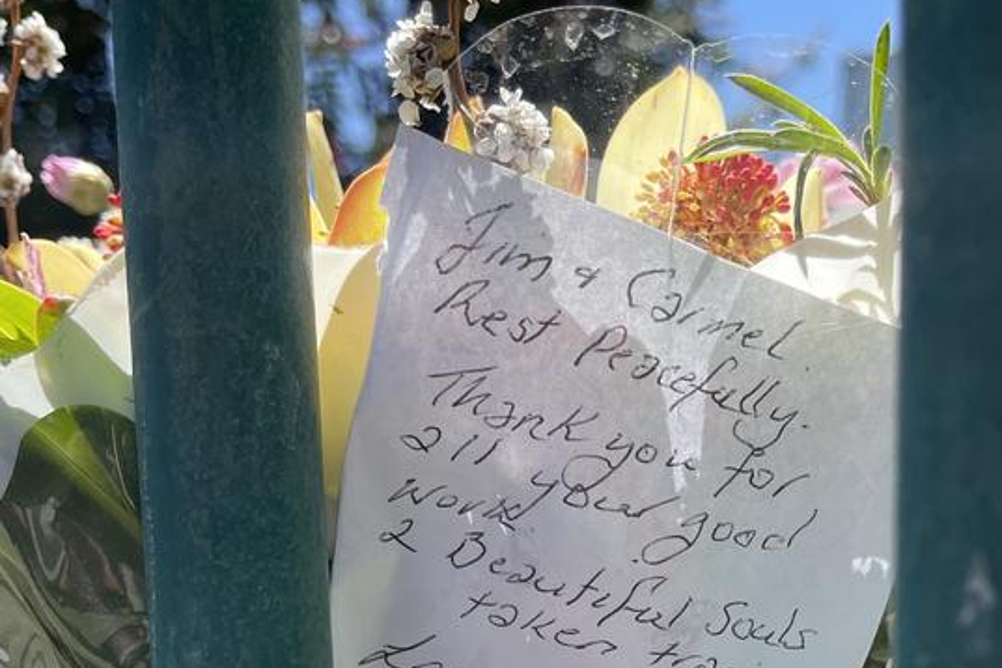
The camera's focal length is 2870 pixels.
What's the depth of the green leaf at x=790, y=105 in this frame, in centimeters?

57.8 centimeters

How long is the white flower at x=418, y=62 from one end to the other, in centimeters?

2.4 centimeters

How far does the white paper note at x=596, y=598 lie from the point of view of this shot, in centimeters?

55.3 centimeters

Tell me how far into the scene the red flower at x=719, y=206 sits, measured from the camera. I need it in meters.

0.574 meters

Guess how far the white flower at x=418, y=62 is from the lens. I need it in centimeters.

56.2 centimeters

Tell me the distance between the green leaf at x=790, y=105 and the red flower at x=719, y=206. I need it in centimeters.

2.6 centimeters

